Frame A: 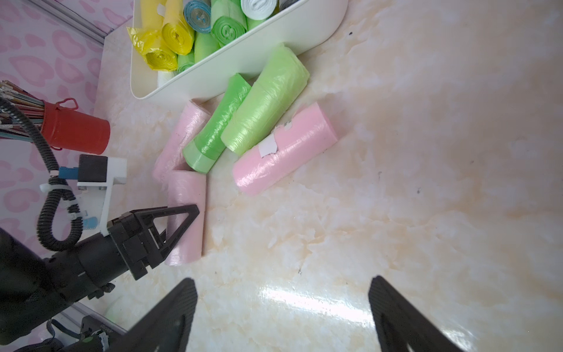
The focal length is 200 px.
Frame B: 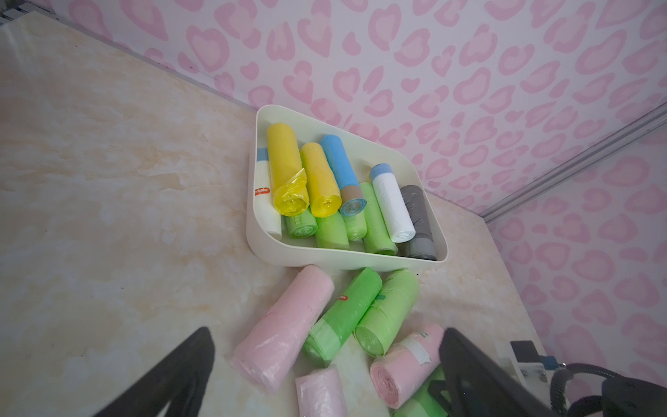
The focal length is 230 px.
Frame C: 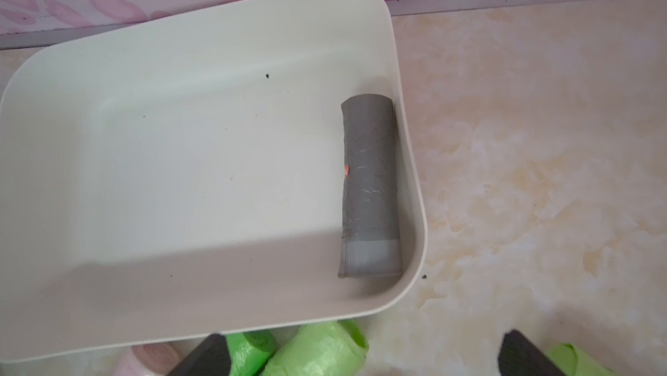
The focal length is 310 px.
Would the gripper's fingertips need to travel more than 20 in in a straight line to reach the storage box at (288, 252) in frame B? no
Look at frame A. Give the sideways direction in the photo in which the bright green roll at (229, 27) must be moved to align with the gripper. right
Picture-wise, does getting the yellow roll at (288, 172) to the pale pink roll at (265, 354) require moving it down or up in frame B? down
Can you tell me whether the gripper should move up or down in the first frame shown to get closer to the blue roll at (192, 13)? up
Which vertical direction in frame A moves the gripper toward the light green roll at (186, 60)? up
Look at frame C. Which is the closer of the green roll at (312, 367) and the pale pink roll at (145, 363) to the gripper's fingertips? the green roll
